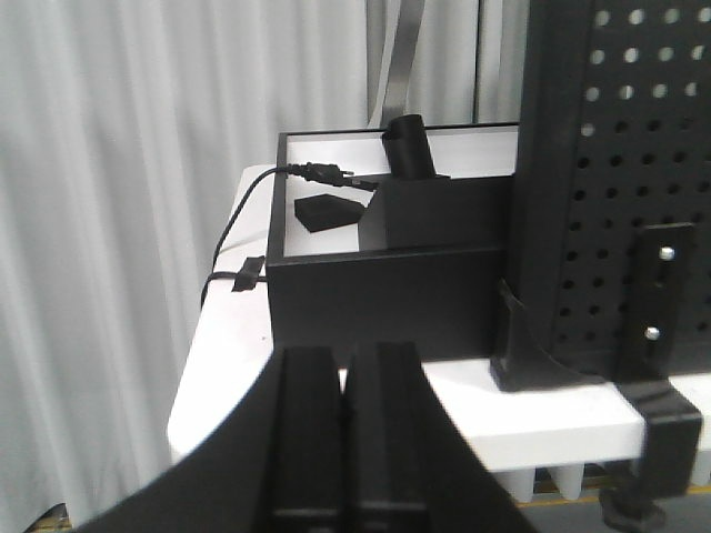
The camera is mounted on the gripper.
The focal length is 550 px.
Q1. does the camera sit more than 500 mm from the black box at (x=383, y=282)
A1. Nope

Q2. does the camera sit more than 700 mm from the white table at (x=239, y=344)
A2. Nope

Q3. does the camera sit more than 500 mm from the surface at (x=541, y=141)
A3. Nope

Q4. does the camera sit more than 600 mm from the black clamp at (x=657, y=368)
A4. Nope

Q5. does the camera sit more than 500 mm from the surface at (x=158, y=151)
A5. Yep

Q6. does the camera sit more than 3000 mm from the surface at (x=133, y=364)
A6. Nope

